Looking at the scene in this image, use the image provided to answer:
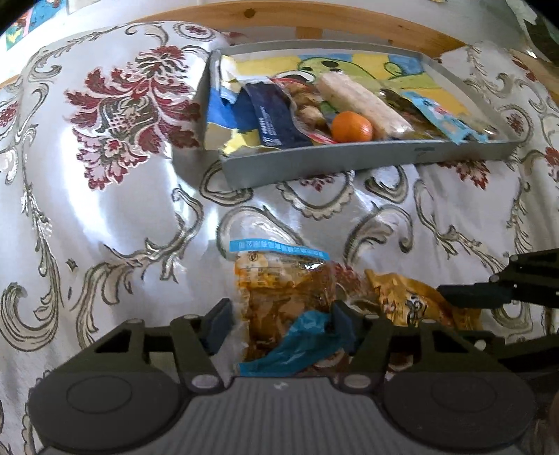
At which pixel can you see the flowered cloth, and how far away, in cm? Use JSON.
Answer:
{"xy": [104, 217], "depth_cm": 15.0}

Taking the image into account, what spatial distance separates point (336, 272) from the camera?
16.7 centimetres

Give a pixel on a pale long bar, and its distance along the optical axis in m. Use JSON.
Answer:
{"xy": [360, 99], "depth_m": 0.209}

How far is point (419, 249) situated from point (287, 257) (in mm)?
115

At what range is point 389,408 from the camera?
4.4 cm

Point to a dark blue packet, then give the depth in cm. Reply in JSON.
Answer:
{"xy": [275, 120], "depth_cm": 20.8}

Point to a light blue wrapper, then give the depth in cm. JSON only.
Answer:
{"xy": [440, 116], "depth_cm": 18.7}

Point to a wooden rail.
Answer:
(349, 21)

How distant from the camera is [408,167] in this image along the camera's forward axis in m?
0.21

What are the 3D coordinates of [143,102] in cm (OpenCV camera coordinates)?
(-13.2, -13.4, 19.3)

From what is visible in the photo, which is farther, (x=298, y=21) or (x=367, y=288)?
(x=298, y=21)

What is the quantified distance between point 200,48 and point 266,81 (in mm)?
105

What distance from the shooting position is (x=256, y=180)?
189mm

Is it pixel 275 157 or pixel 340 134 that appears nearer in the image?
pixel 275 157

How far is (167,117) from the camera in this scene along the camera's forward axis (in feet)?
0.65

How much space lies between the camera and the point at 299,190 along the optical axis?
0.19 meters

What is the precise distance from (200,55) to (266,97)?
0.12 metres

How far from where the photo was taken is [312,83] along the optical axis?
276 millimetres

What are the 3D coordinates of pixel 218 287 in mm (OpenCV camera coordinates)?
(-39, 28, 155)

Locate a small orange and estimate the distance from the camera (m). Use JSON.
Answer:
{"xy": [351, 126], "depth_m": 0.189}

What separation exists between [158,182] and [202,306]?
0.10 m

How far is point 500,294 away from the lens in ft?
0.40

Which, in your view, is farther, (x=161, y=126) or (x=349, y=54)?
(x=349, y=54)
